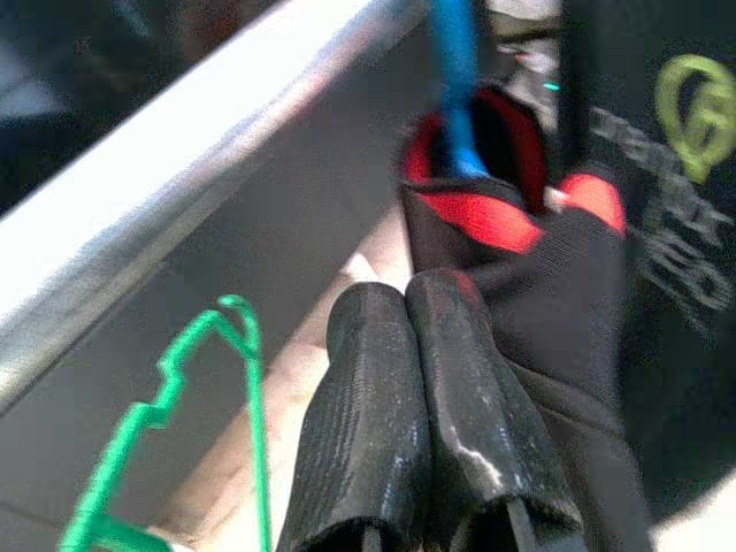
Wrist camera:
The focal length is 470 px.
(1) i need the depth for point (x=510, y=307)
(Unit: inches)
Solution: Its depth is about 4.5 inches.
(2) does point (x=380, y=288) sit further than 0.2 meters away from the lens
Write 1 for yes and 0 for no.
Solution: 0
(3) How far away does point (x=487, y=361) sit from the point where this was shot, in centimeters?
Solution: I'd estimate 6.7 centimeters.
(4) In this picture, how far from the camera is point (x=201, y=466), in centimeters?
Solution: About 95.4 centimeters from the camera.
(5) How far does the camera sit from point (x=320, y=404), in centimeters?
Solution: Somewhere near 6.3 centimeters.
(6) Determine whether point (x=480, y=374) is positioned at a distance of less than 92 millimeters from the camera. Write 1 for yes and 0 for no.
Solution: 1
